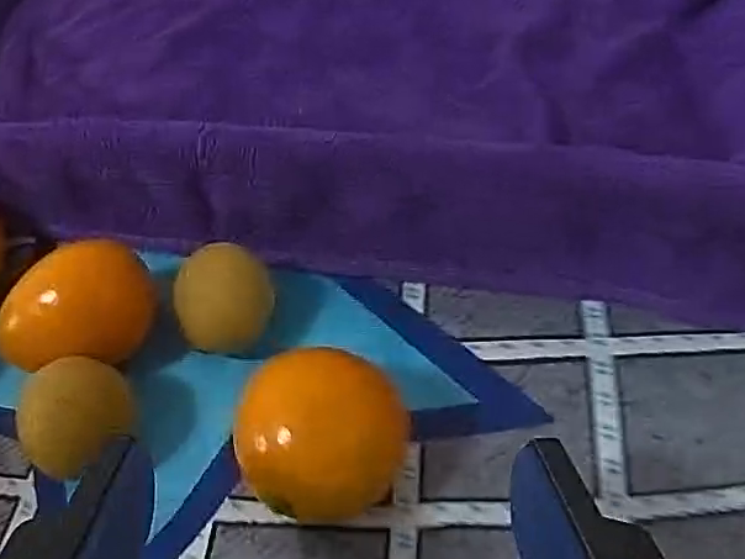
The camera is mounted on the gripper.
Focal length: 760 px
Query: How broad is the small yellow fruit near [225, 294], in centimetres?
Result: 2.3 centimetres.
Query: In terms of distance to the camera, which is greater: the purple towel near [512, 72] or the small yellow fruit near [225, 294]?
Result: The purple towel.
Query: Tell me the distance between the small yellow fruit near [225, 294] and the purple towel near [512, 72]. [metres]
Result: 0.112 metres.
